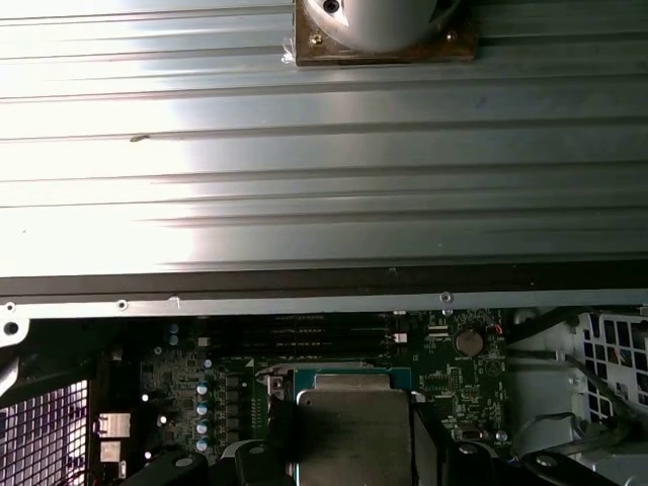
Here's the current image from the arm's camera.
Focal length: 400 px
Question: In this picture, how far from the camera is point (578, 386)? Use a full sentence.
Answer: The scene depth at point (578, 386) is 31.3 centimeters.

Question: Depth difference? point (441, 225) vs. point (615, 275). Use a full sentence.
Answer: How much farther point (441, 225) is than point (615, 275) from the camera: 17.9 centimeters.

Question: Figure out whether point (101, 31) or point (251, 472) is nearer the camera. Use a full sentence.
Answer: Between point (101, 31) and point (251, 472), the nearer to the camera turns out to be point (251, 472).

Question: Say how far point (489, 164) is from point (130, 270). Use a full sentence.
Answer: The estimated distance from point (130, 270) to point (489, 164) is 32.8 centimeters.

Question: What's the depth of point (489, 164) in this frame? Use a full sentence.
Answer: The picture puts point (489, 164) at a depth of 34.6 centimeters.

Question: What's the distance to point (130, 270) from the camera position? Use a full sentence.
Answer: Point (130, 270) lies at roughly 35.0 centimeters from the camera.

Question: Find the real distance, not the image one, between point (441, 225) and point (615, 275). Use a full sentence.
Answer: distance from point (441, 225) to point (615, 275) is roughly 18.3 centimeters

